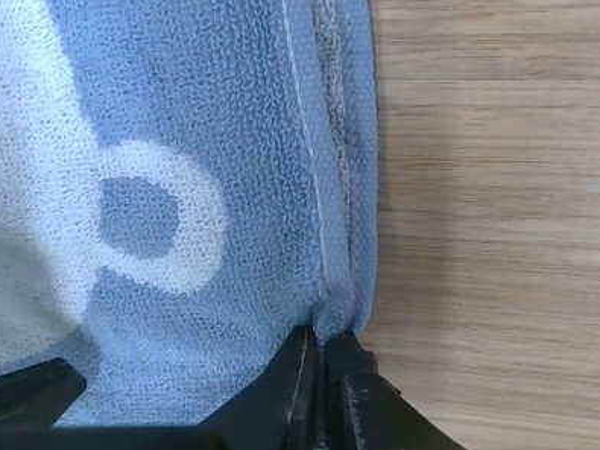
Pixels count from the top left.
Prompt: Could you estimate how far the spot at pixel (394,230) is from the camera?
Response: 13.9 cm

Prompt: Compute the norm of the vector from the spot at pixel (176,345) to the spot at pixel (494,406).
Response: 8.2 cm

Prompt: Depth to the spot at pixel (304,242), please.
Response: 13.4 cm

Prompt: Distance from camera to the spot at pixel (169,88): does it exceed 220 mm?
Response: No

